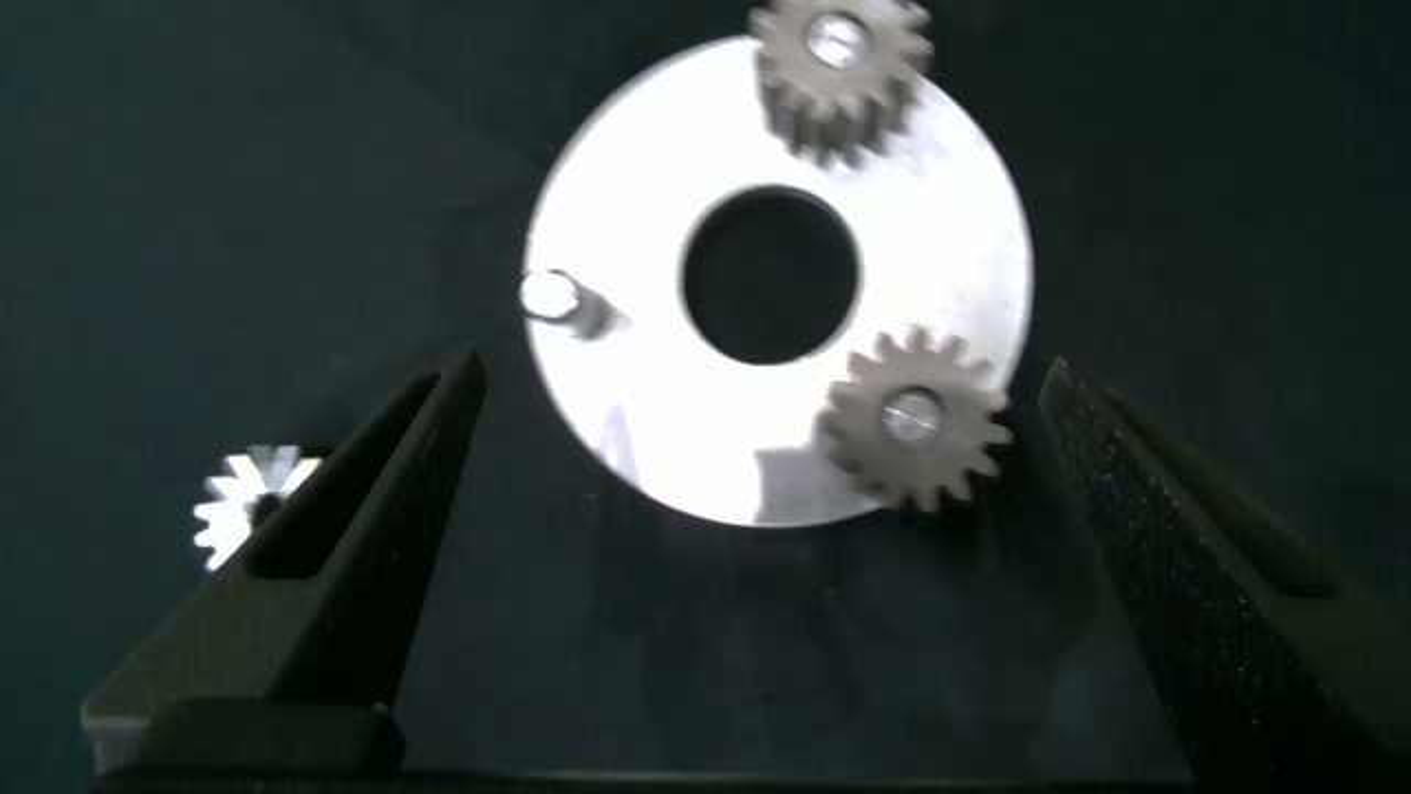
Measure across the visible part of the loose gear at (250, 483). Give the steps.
Real span ≈ 3.7 cm
Edge pixels: (194, 539), (288, 446)
Span in the image = √((288 − 194)² + (539 − 446)²) = 132 px
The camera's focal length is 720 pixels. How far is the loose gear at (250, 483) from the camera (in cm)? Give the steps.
Depth = focal length × real span / span in the image = 720 × 3.7 / 132 = 20.2 cm
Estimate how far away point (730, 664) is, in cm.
19.9
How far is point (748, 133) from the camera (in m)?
0.20
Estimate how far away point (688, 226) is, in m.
0.20
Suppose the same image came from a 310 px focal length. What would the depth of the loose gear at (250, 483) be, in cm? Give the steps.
Depth = focal length × real span / span in the image = 310 × 3.7 / 132 = 8.7 cm
